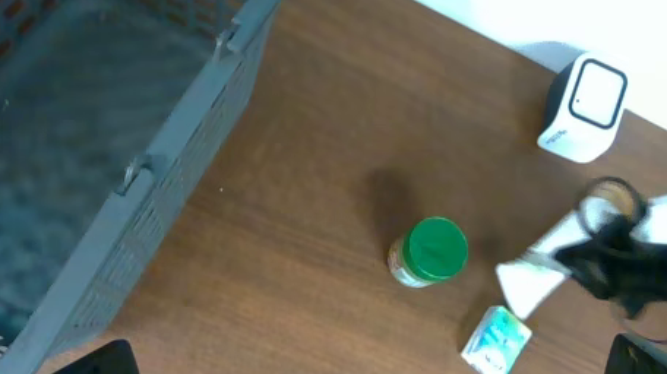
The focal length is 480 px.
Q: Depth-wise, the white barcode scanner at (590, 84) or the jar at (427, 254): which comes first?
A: the jar
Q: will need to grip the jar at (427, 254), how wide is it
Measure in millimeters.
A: 63 millimeters
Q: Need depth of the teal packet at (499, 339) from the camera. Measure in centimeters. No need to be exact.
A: 55 centimeters
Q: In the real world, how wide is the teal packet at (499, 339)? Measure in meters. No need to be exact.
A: 0.05 meters
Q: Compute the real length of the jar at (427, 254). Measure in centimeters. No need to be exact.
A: 9 centimeters
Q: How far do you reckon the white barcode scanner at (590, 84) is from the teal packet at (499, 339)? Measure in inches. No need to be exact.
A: 14 inches
